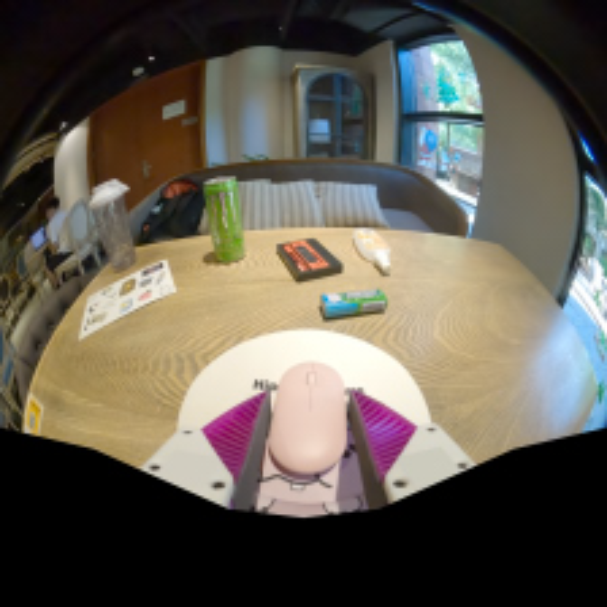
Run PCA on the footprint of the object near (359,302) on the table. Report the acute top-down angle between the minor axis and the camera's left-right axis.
84 degrees
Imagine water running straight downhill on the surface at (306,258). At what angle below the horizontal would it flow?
1 degree
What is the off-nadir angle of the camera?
51 degrees
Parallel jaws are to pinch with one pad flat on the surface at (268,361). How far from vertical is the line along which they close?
1 degree
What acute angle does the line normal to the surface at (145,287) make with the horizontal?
90 degrees
